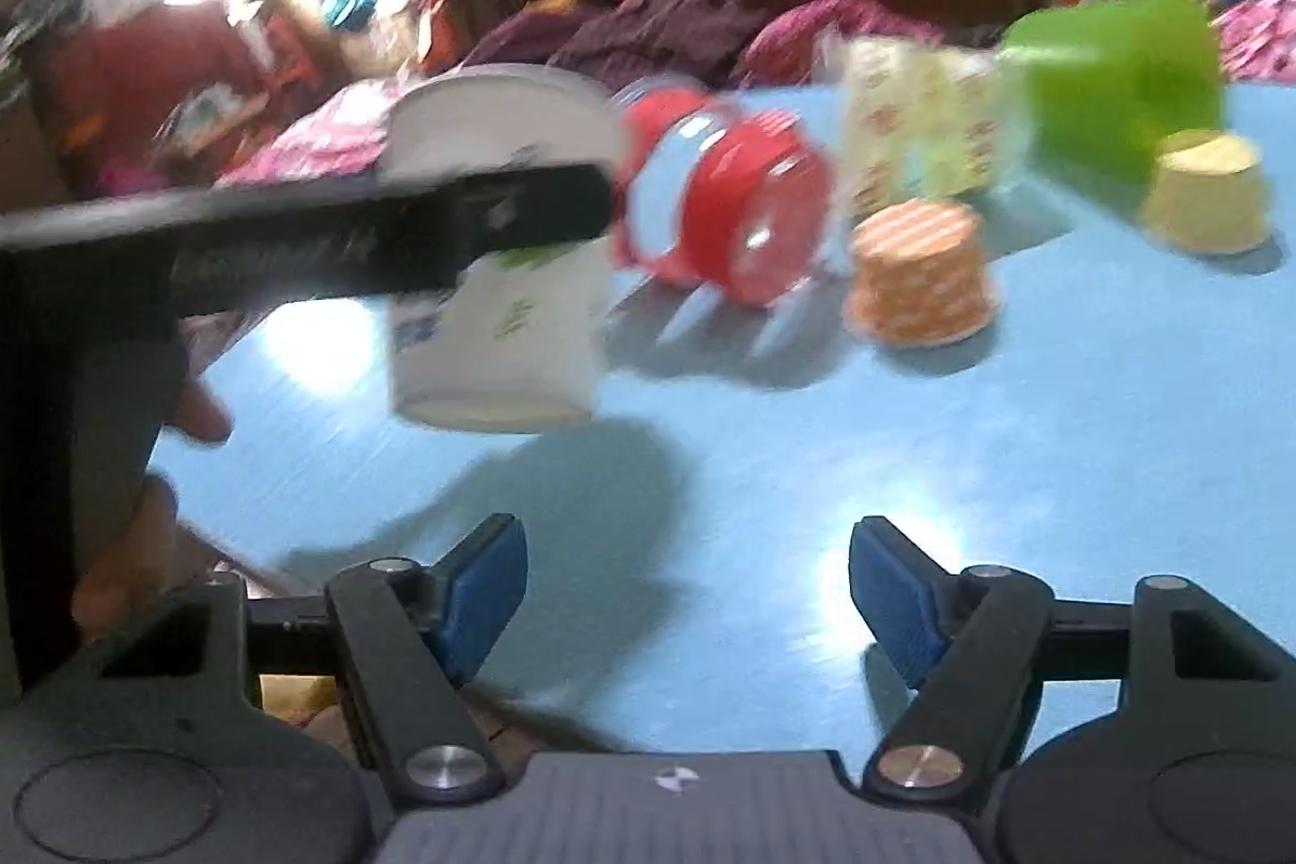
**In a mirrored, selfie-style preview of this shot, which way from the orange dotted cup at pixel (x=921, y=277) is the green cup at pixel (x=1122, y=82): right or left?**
Left

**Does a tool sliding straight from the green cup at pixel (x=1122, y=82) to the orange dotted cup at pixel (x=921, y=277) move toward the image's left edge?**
Yes

